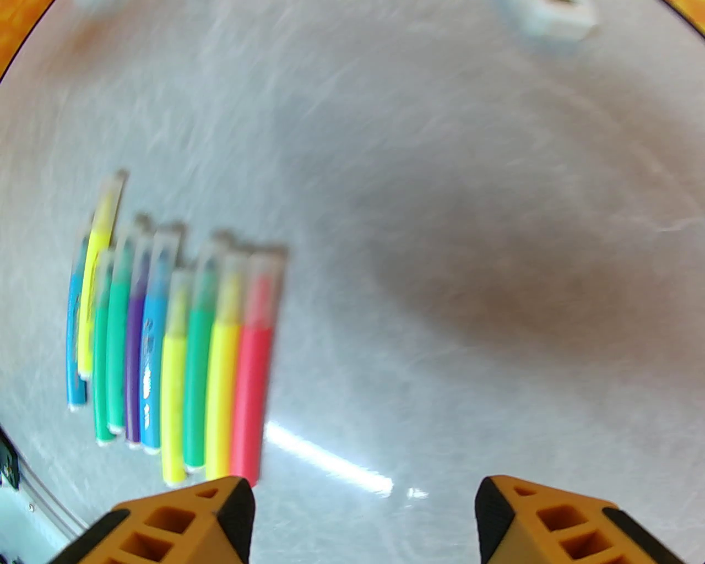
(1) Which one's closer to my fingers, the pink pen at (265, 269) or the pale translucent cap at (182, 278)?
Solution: It would be the pink pen.
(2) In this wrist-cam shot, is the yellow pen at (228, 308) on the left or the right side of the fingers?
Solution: Going by the photo, left.
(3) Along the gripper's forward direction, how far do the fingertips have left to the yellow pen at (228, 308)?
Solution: Roughly 103 millimetres ahead of the tips.
